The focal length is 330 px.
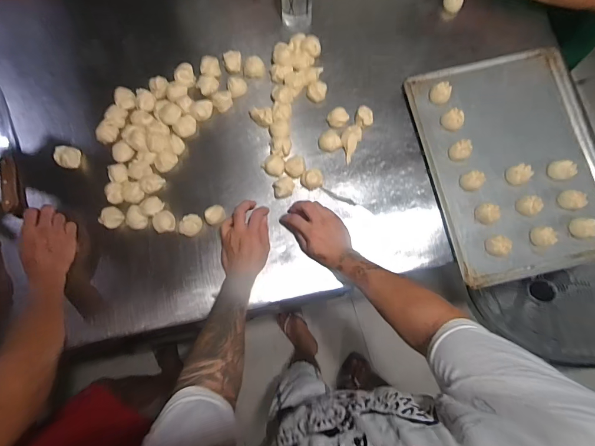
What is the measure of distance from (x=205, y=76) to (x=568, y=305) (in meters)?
1.357

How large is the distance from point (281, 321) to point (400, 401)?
1103mm

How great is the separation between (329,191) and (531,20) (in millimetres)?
631

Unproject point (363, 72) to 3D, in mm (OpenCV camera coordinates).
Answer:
(149, -342, 758)

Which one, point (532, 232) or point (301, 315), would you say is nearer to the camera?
point (532, 232)

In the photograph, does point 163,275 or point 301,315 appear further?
point 301,315

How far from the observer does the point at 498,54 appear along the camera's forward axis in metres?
0.751

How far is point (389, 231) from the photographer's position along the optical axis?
705 millimetres

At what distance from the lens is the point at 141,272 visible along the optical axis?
699mm

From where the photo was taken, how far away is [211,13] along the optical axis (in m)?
0.787

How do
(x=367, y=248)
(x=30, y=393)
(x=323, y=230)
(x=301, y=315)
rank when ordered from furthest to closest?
(x=301, y=315)
(x=367, y=248)
(x=323, y=230)
(x=30, y=393)

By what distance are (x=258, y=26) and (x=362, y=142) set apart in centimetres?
36.7

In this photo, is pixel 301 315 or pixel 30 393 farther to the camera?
pixel 301 315

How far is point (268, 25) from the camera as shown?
30.48 inches

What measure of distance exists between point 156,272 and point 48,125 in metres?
0.422

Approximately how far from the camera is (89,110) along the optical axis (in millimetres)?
769

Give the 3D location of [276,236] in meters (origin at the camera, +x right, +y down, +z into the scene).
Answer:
(-0.044, 0.029, 0.699)

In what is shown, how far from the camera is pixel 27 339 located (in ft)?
1.552

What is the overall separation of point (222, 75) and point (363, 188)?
1.332ft

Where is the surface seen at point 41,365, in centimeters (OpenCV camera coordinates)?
(-36.8, 20.4, 47.9)

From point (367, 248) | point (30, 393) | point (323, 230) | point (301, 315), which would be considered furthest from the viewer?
point (301, 315)

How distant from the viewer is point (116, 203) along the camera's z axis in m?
0.702

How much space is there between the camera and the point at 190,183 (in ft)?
2.387
